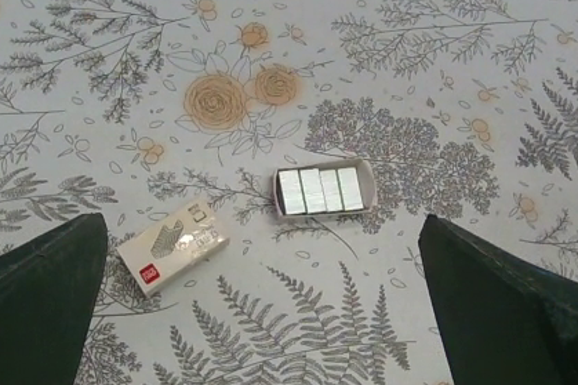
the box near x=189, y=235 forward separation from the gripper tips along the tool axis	0.076 m
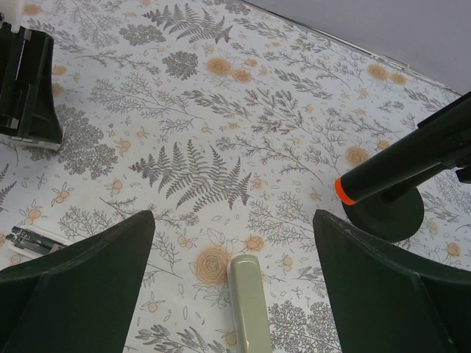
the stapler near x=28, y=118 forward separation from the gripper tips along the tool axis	0.130 m
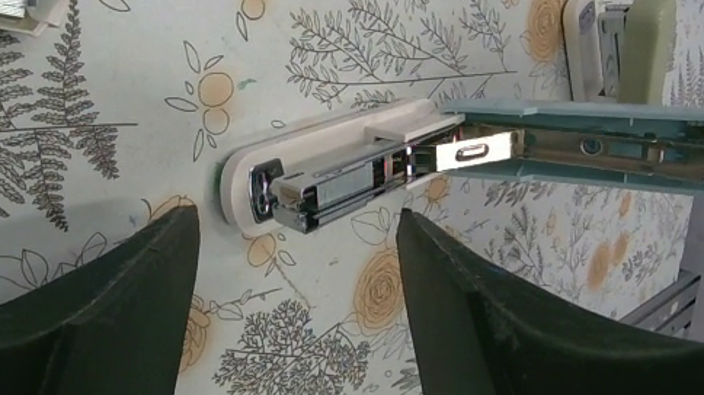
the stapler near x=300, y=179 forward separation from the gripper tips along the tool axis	0.026 m
